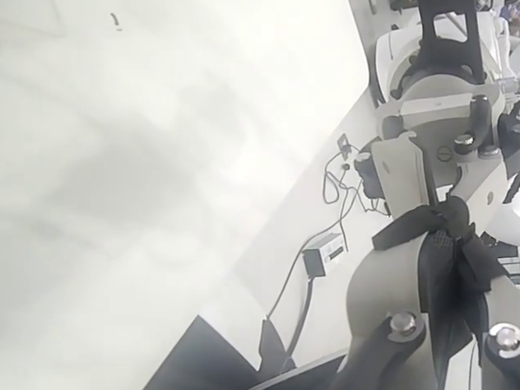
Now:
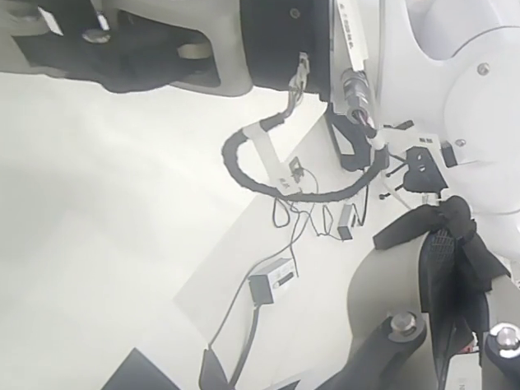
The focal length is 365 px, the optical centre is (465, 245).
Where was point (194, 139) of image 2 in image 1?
[238, 122]
